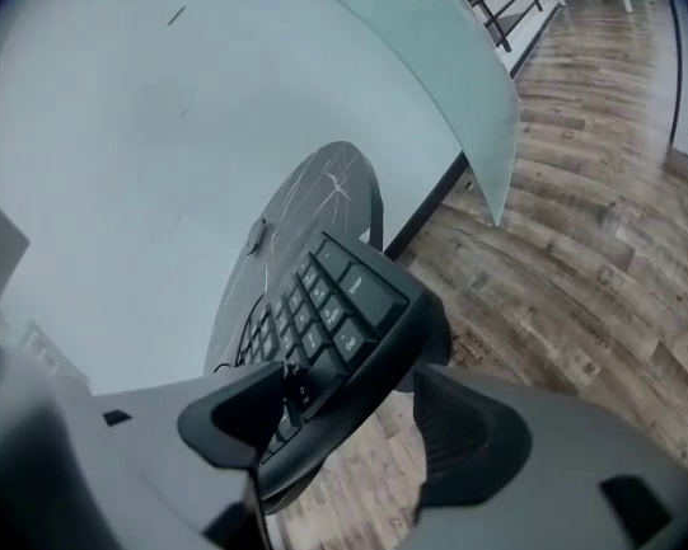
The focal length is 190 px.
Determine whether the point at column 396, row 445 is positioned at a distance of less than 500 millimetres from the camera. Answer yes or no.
no
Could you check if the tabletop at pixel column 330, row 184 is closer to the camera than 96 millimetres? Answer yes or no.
no
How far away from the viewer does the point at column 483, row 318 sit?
Approximately 632 millimetres.
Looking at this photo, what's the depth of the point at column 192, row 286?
That's 744 millimetres.
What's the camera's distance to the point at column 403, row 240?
Maybe 1002 millimetres.
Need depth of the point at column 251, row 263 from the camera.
About 450 millimetres.
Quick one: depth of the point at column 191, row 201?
About 576 millimetres.
